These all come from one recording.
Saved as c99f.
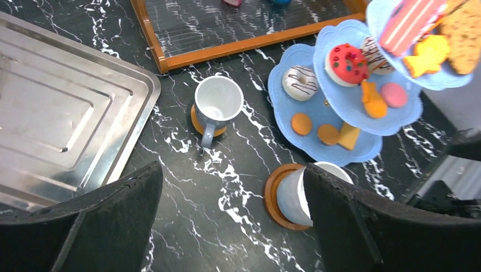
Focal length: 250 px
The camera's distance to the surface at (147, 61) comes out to 0.433 m.
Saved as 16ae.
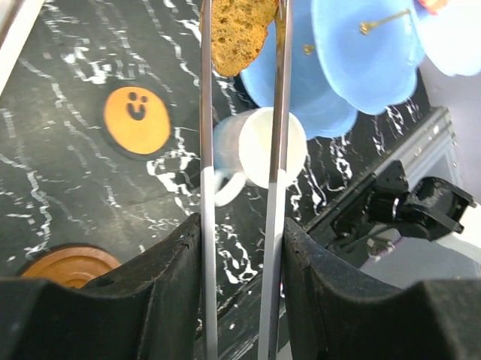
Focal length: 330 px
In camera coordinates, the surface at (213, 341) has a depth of 0.127 m.
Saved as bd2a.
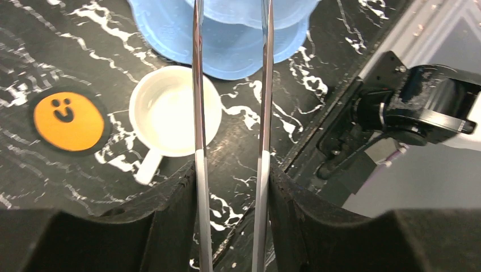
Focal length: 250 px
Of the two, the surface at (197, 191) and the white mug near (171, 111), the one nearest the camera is the surface at (197, 191).
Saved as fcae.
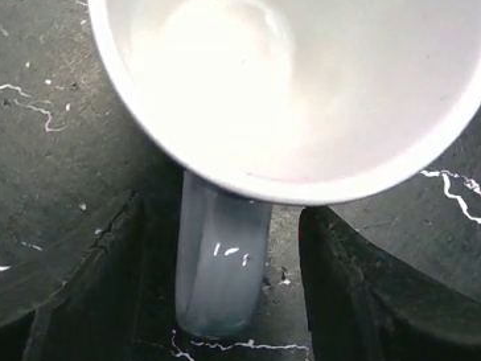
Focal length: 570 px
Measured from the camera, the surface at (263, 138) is 0.131 m away.
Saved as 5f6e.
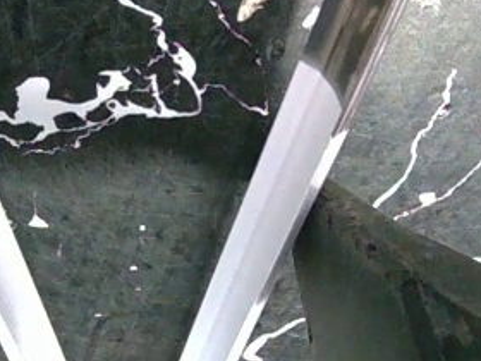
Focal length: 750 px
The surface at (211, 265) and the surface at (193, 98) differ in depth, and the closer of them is the surface at (193, 98).
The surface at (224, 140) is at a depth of 0.148 m.
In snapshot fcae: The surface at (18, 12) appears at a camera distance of 0.161 m.
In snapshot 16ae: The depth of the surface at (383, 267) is 0.608 m.
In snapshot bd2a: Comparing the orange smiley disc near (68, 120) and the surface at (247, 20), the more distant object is the orange smiley disc near (68, 120).
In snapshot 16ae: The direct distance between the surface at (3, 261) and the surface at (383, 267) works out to 0.588 m.
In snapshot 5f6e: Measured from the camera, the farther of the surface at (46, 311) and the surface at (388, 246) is the surface at (46, 311).
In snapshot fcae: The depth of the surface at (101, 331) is 0.101 m.
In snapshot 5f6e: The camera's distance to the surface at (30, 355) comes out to 0.164 m.
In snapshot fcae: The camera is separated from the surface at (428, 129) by 0.093 m.
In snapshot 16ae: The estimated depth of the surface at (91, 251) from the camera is 0.335 m.
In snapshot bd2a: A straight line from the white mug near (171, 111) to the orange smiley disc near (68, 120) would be 0.121 m long.
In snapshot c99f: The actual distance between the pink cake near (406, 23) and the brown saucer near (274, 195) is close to 0.289 m.
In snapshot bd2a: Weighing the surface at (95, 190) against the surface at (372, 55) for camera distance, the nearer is the surface at (95, 190).
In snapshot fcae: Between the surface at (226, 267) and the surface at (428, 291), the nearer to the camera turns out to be the surface at (428, 291).
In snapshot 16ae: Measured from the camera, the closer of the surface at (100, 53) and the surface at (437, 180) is the surface at (100, 53).
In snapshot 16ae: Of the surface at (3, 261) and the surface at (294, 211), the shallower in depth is the surface at (3, 261).
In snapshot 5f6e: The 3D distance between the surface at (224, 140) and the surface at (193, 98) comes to 0.012 m.
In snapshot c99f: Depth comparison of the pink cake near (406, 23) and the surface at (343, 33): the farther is the surface at (343, 33).
